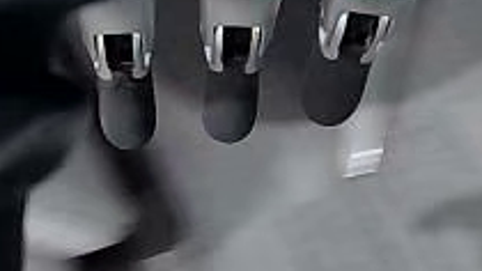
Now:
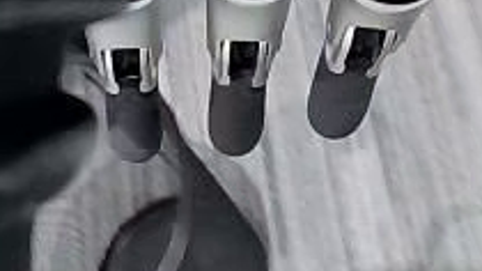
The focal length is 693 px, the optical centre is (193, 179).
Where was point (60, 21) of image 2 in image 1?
on the gripper
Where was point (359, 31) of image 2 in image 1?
on the gripper
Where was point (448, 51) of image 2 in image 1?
out of view
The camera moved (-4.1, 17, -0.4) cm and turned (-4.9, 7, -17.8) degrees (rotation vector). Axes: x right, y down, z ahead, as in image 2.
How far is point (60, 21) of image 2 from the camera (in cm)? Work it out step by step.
Same point in image 1: it moves with the camera, so can't triangulate
Depth by eye ≈ 6.4 cm
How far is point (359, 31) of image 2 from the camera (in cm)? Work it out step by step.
Same point in image 1: it moves with the camera, so can't triangulate
Depth by eye ≈ 13.6 cm
